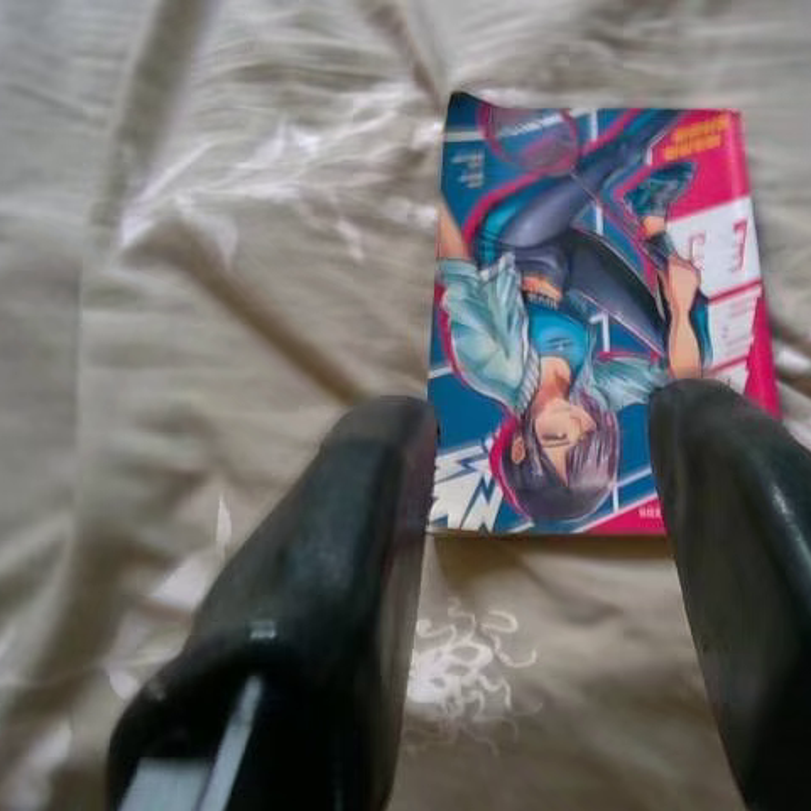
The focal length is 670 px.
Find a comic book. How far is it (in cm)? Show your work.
Pixel: (600, 283)
Edge pixels: (434, 311), (765, 325)
Apparent size = √((765 - 434)² + (325 - 311)²) = 331 px
Physical size ≈ 14.8 cm
Depth = focal length · physical size / apparent size = 670 · 14.8 / 331 = 30.0 cm
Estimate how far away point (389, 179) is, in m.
0.335
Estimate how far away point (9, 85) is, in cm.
37.0
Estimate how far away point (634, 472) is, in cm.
27.9
